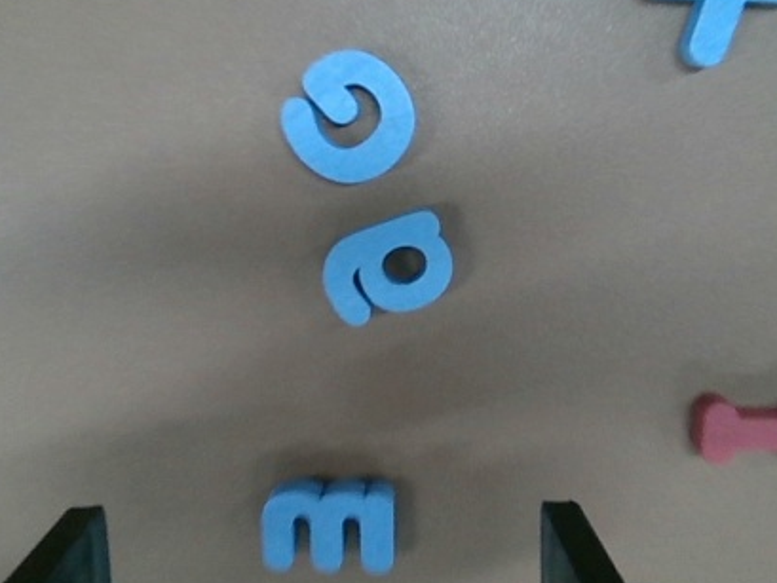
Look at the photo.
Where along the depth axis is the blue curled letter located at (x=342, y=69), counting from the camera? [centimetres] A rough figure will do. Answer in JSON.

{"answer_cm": 18}

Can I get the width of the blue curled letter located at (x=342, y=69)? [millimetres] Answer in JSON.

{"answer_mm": 31}

